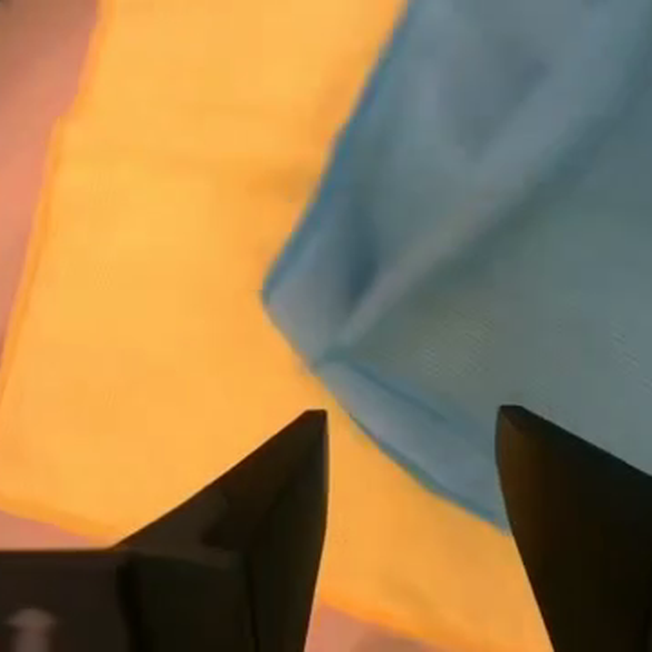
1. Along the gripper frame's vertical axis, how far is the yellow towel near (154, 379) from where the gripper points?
1.4 inches down
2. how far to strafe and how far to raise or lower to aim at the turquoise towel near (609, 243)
3.1 inches right, 0.6 inches up
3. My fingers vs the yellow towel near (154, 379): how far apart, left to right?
3.3 inches left
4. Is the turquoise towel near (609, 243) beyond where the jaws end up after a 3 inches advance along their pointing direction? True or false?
true
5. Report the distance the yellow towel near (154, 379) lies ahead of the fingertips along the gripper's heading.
4.0 inches
